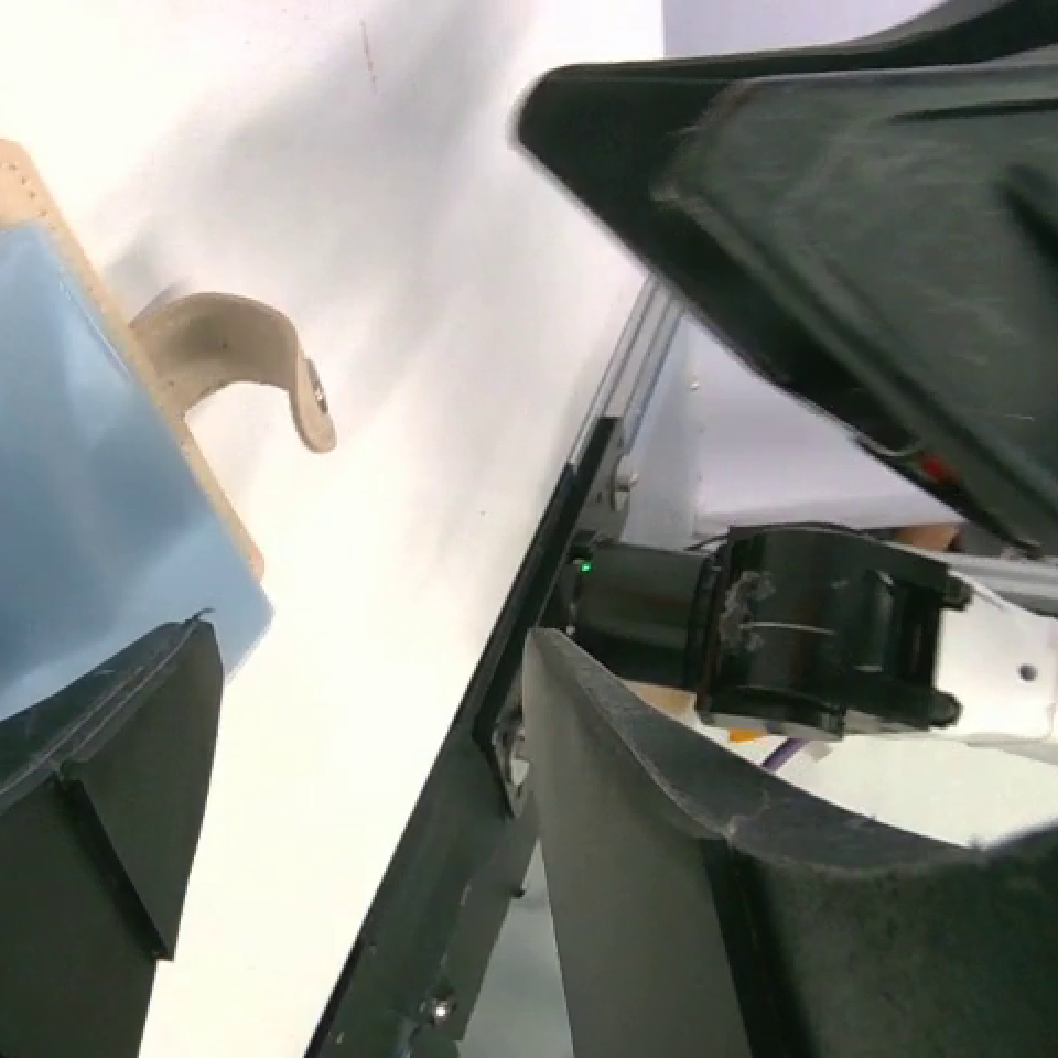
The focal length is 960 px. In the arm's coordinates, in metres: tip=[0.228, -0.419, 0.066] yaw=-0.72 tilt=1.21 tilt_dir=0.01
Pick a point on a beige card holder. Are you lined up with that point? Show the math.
Beige card holder: pixel (210, 340)
Spot straight below the gripper: (147, 608)
Offset right in the image ≈ 0.026 m
Offset up in the image ≈ 0.047 m
Image right, in the arm's axes = (cos(yaw), sin(yaw)) = (cos(-0.72), sin(-0.72)) = (0.752, -0.659)
Image up, in the arm's axes = (-sin(yaw), cos(yaw)) = (0.659, 0.752)
Move = offset right × image right + offset up × image up = 0.026 × (0.752, -0.659) + 0.047 × (0.659, 0.752) = (0.051, 0.018) m
Goal = tip + move = (0.228, -0.419) + (0.051, 0.018) = (0.279, -0.401) m
Length of the move = √(0.051² + 0.018²) = 0.054 m
Lined up (within 0.02 m)? 0.054 ≥ 0.02, so no
